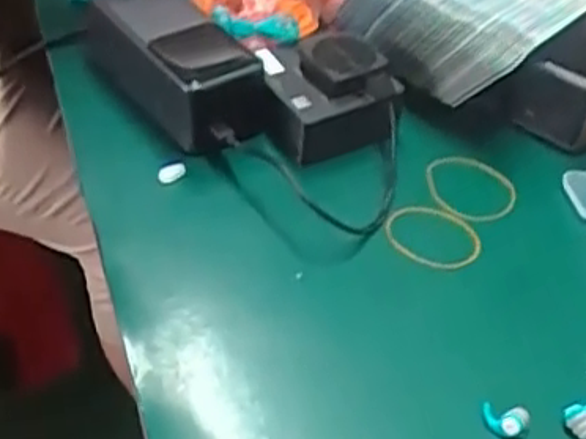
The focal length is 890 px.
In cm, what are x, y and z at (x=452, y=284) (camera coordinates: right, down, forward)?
(8.3, 3.3, 46.4)

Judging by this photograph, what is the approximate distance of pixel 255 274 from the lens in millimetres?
446

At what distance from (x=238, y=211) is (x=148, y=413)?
0.424 feet

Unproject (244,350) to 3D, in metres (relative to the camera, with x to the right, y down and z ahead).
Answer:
(-0.023, 0.062, 0.418)

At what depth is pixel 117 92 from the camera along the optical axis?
0.570 metres

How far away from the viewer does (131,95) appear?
1.843 ft

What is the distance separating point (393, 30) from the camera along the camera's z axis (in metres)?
0.540

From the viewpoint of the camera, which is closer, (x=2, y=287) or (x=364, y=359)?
(x=364, y=359)

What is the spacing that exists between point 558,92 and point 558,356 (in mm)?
164

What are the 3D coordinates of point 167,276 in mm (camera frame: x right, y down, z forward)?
(-64, 29, 449)

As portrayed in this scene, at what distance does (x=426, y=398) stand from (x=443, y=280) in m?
0.070

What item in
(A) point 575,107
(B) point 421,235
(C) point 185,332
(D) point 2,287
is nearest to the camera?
(C) point 185,332

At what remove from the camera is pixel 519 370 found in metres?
0.431

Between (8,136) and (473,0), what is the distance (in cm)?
45.3

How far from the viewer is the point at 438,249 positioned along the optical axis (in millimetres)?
473

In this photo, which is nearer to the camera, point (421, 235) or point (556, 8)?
point (421, 235)

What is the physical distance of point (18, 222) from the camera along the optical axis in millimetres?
897

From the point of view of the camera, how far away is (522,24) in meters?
0.519

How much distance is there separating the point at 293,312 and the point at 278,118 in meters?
0.123

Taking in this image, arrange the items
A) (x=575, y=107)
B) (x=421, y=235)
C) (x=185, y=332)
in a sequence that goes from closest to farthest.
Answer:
1. (x=185, y=332)
2. (x=421, y=235)
3. (x=575, y=107)

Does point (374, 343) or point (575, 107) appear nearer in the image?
point (374, 343)

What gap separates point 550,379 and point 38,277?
33.54 inches

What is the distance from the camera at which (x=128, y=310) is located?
1.430 feet
